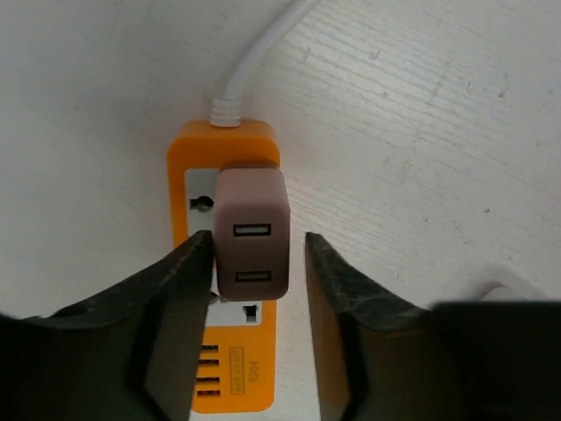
- the small plug tip-to-tip length: 0.050 m
- Euclidean the small plug at (x=252, y=224)–the power strip at (x=236, y=370): 0.113 m
- the small plug breadth: 0.026 m
- the small plug distance to camera: 0.136 m
